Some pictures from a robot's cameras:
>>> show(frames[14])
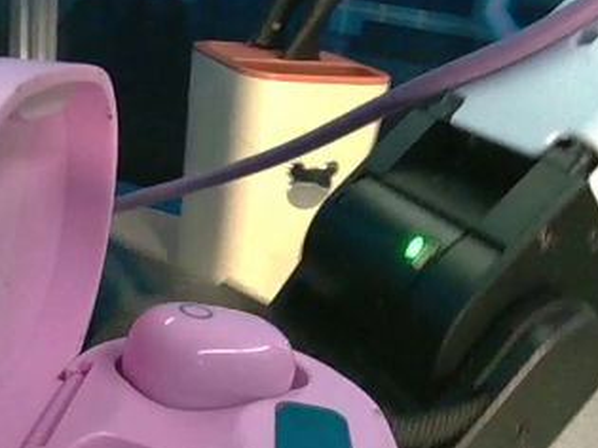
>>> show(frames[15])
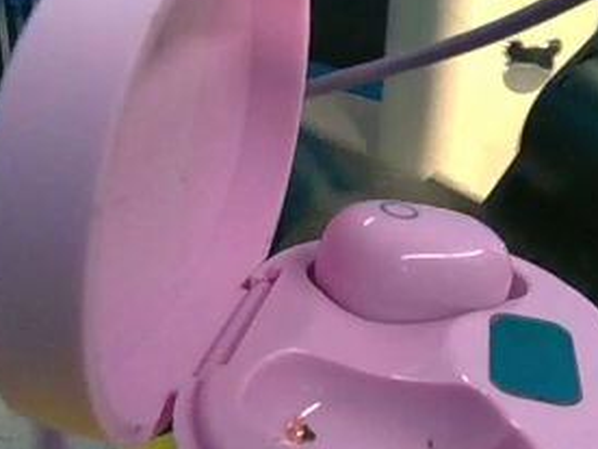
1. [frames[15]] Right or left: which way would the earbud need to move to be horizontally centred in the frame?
left
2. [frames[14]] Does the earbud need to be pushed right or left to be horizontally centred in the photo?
right
